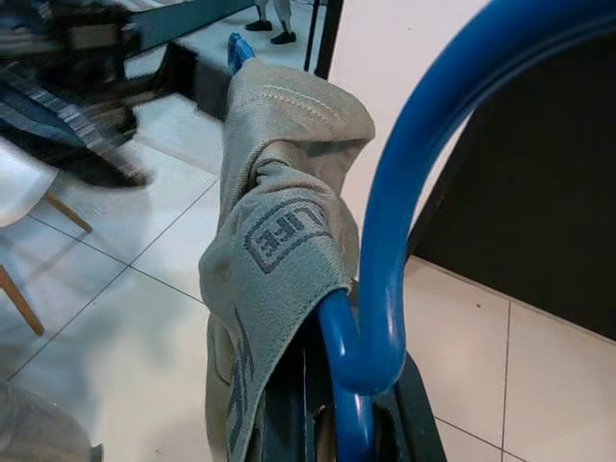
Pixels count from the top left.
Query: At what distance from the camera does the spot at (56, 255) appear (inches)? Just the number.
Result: 43.0
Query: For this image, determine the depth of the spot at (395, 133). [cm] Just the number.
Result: 6.5
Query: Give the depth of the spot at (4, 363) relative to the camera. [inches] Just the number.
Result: 34.8
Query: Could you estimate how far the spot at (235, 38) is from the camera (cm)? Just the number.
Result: 19.2
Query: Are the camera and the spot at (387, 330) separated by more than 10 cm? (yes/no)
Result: No
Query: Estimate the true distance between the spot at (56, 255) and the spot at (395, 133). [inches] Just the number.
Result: 49.7
